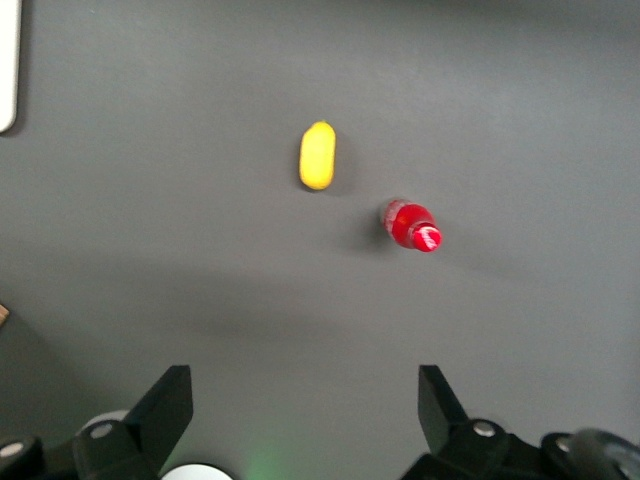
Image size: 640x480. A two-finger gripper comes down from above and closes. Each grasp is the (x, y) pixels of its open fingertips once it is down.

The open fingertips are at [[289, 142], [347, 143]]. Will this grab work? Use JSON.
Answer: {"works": true}

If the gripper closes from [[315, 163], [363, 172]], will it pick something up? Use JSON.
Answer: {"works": false, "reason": "finger_hits_object"}

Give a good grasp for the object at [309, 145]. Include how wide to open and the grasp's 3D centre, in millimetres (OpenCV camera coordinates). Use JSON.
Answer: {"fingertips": [[294, 155], [342, 156]], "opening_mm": 63, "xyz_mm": [-8, -111, 507]}

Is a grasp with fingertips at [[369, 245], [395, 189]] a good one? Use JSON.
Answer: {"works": false, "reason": "misses"}

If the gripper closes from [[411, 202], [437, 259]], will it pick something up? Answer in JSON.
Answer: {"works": true}

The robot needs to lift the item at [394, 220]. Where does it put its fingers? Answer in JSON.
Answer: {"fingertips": [[402, 259], [428, 203]]}

